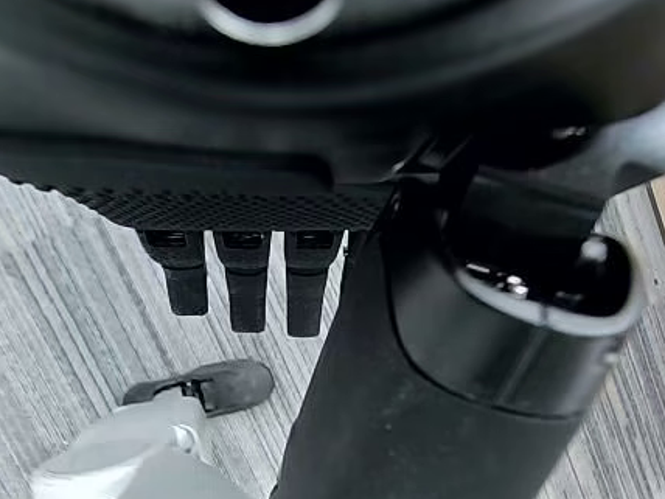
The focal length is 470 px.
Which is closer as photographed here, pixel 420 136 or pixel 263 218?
pixel 420 136

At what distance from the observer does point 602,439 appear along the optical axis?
2.496 ft

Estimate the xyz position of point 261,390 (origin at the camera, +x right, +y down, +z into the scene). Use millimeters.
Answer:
(-88, 178, 575)

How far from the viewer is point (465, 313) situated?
5.0 centimetres

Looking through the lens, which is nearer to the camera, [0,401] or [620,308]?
[620,308]

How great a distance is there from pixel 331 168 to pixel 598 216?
32 millimetres

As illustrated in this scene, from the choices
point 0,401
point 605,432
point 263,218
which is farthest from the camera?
point 605,432

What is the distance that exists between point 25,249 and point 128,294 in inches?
4.70

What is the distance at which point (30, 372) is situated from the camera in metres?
0.492

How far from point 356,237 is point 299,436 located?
0.046m

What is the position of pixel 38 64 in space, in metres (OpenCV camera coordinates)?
(-0.029, -0.018, 0.047)

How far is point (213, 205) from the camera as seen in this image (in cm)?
8.7

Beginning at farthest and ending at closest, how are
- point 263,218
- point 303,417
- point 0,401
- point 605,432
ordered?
point 605,432 > point 0,401 > point 263,218 > point 303,417

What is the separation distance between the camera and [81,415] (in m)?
0.503

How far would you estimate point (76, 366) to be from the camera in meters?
0.509

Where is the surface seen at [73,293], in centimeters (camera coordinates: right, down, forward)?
(-29.6, 4.9, 52.0)

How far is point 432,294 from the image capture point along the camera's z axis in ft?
0.170

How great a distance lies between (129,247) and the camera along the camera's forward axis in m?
0.549

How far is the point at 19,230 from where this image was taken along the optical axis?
1.674 feet

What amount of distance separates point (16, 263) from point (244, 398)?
0.302 meters

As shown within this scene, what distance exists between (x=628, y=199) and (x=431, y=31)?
0.920m

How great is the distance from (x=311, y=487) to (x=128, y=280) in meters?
0.537
